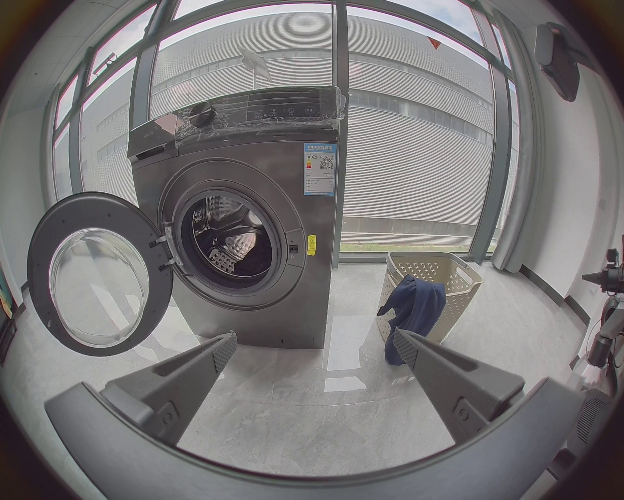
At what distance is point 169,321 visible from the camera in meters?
0.68

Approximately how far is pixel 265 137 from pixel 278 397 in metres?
0.75

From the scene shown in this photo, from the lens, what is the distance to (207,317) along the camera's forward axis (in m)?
0.56

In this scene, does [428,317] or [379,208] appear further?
[379,208]

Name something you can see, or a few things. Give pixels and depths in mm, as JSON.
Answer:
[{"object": "dark blue garment", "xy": [412, 310], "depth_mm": 440}, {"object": "beige laundry basket", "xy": [432, 255], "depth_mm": 680}, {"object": "grey washing machine", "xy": [260, 215], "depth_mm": 384}]

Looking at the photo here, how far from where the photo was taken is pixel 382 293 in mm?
708

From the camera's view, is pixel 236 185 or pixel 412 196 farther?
pixel 412 196

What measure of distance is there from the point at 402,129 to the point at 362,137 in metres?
0.31

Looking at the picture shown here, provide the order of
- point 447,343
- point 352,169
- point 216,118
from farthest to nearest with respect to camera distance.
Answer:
point 352,169 → point 447,343 → point 216,118

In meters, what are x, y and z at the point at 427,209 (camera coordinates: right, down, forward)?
(0.935, -0.320, 1.180)

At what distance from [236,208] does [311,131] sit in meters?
0.39

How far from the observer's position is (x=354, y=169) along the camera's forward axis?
3.474ft

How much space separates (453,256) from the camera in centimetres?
64.4

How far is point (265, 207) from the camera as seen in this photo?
38.1cm

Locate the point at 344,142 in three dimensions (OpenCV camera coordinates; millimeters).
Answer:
(187, -607, 846)

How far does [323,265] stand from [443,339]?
73.5cm

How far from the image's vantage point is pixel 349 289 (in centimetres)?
99.3

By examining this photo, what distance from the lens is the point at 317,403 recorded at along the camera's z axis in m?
0.44
